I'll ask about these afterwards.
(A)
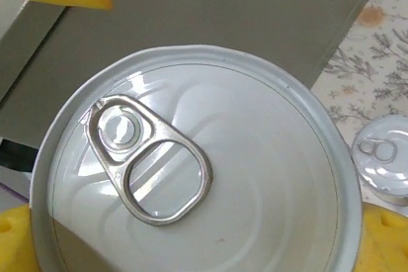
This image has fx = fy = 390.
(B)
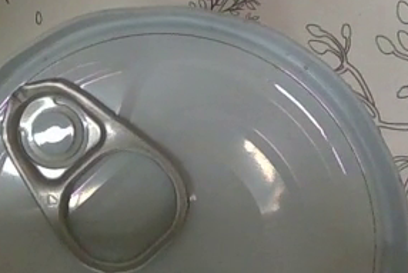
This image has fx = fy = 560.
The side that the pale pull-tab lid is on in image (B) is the left.
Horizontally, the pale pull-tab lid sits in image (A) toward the left.
